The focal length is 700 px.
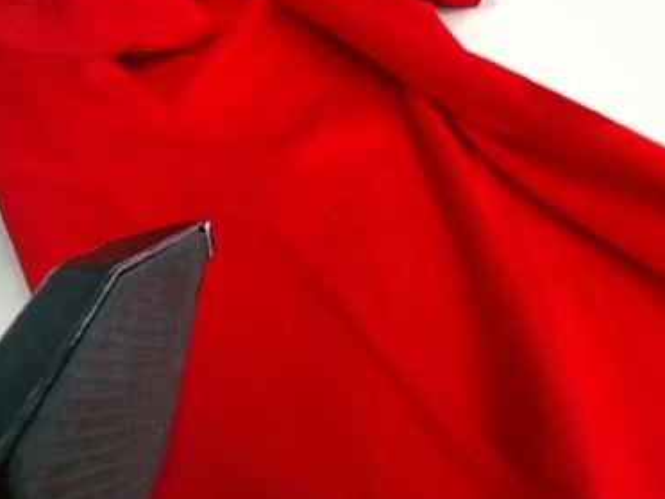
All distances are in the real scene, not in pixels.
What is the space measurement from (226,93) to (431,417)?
131 millimetres

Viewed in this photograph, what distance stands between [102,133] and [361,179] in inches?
3.31

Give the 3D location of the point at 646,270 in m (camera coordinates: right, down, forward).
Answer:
(0.087, 0.006, 0.188)

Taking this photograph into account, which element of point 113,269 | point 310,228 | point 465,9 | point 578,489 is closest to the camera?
point 113,269

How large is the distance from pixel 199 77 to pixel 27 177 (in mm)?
63

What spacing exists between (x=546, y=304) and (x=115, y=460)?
129 millimetres

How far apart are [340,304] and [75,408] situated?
4.81 inches

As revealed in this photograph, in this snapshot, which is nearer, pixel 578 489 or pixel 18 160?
pixel 578 489

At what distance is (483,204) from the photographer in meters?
0.200

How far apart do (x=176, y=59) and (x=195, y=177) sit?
6.0cm

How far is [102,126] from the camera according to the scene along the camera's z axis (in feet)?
0.761

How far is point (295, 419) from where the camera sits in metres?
0.171

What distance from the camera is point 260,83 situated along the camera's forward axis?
243 mm

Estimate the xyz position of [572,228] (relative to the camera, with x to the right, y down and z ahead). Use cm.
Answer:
(7.1, -0.6, 20.0)

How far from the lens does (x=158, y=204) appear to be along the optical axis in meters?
0.215

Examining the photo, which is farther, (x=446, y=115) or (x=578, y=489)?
(x=446, y=115)

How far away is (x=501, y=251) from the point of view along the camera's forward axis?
0.190 meters

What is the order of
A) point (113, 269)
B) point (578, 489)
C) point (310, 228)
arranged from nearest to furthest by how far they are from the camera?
point (113, 269)
point (578, 489)
point (310, 228)

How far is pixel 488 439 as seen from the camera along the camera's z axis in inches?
6.41

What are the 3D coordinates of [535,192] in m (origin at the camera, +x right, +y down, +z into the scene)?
(0.061, -0.017, 0.204)

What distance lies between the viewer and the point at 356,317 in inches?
7.30

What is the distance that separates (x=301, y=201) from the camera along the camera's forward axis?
213mm

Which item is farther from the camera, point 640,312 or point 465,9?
point 465,9
